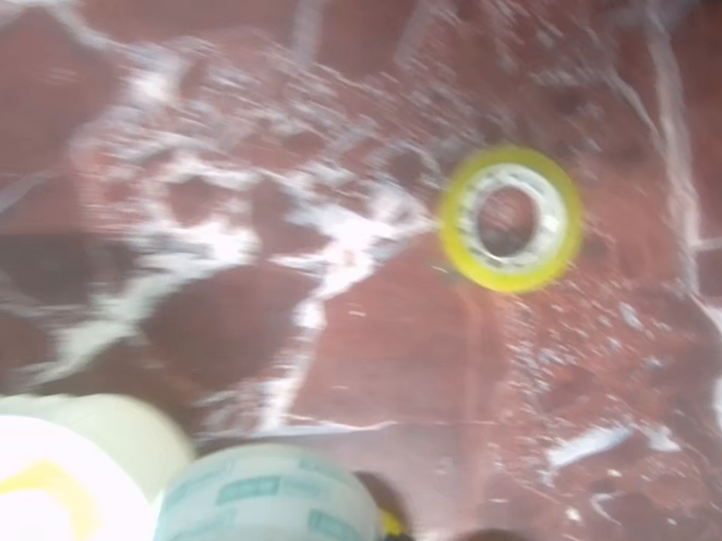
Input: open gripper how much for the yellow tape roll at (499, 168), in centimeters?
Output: 5.0 centimeters
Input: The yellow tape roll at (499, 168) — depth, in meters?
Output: 0.182 meters
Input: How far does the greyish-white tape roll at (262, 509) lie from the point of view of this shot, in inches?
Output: 3.3 inches
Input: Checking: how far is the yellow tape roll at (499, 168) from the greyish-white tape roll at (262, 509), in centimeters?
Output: 13.8 centimeters
